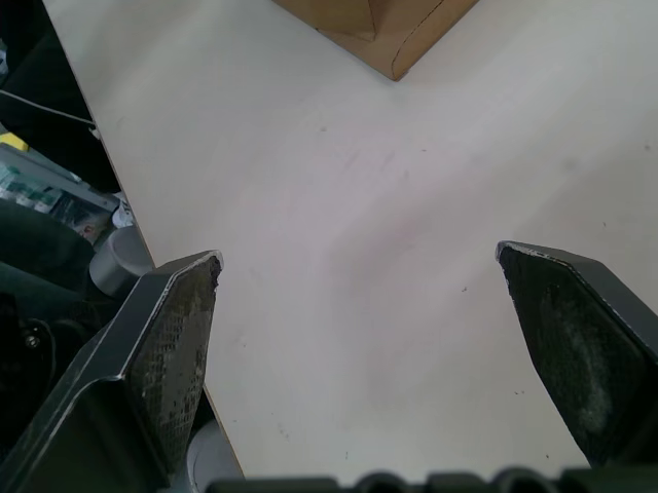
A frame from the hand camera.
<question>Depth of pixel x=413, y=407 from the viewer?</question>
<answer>About 13cm.</answer>
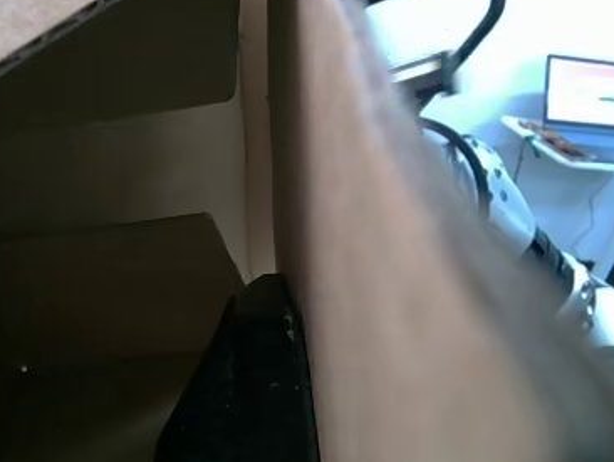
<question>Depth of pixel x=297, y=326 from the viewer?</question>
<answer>About 8cm.</answer>
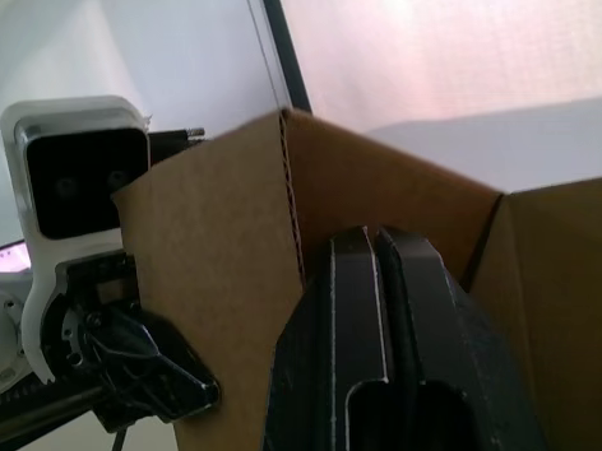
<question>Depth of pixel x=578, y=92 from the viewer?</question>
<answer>About 66cm.</answer>
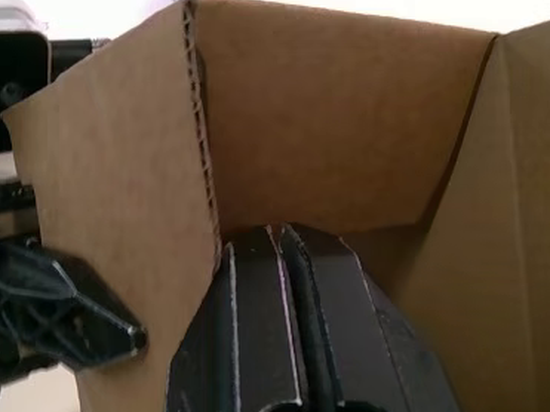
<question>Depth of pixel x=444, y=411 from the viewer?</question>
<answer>About 6cm.</answer>
